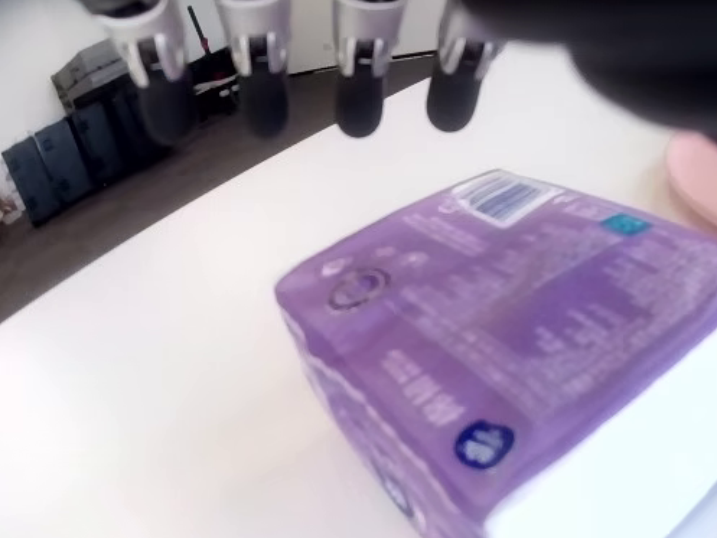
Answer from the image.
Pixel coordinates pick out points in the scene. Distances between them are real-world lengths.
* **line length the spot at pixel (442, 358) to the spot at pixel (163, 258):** 390 millimetres
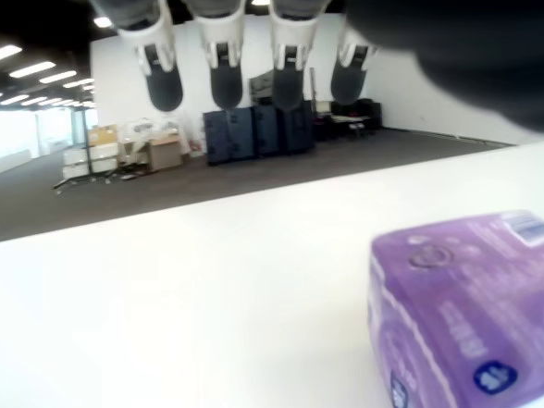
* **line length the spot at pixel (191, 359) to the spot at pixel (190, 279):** 114 millimetres
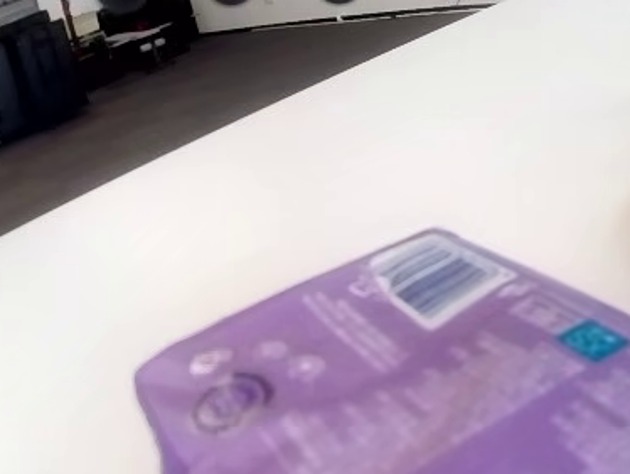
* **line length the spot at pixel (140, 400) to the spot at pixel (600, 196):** 252 millimetres
